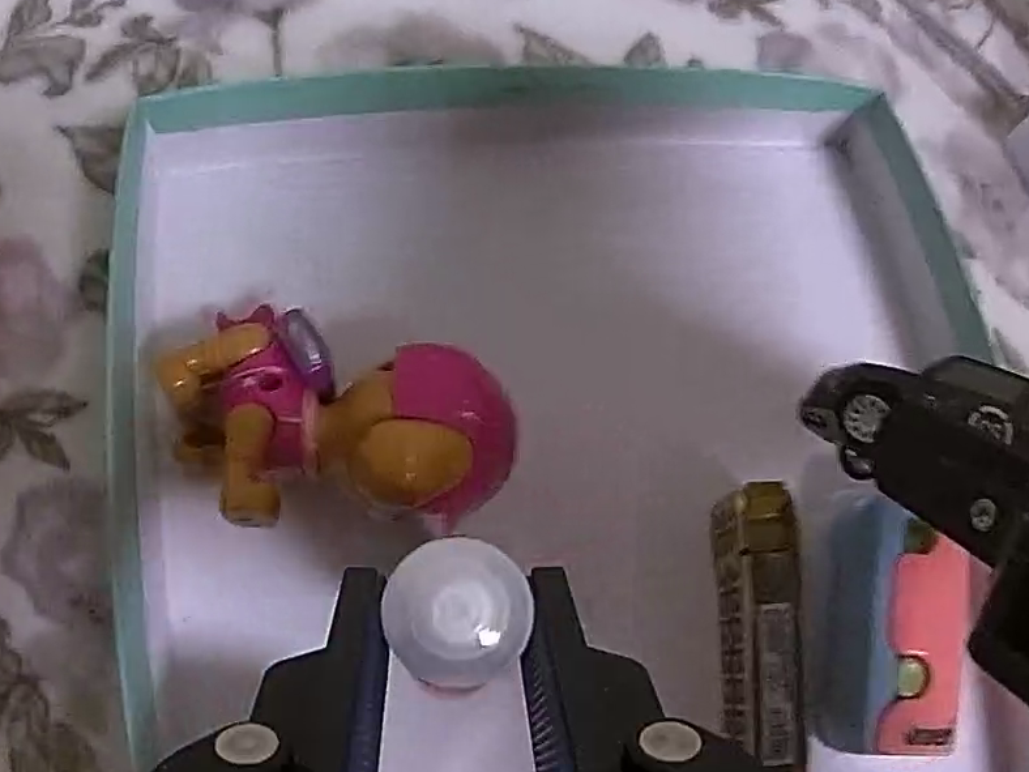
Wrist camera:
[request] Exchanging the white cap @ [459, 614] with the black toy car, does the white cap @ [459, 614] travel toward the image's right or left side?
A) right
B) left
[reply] A)
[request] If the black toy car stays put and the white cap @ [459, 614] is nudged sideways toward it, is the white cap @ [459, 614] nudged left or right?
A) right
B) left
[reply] A)
